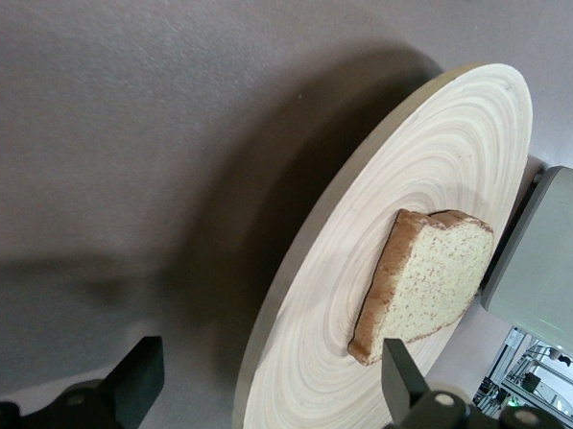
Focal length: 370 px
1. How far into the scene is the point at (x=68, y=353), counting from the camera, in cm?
around 13.5 centimeters
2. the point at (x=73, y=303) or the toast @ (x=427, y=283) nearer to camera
the point at (x=73, y=303)
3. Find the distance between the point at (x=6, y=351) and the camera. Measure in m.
around 0.120 meters
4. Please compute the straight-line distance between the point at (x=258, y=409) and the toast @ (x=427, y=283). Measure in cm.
around 15.2 centimeters
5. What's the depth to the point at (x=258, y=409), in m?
around 0.167 meters
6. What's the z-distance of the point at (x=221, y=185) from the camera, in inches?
around 6.0 inches
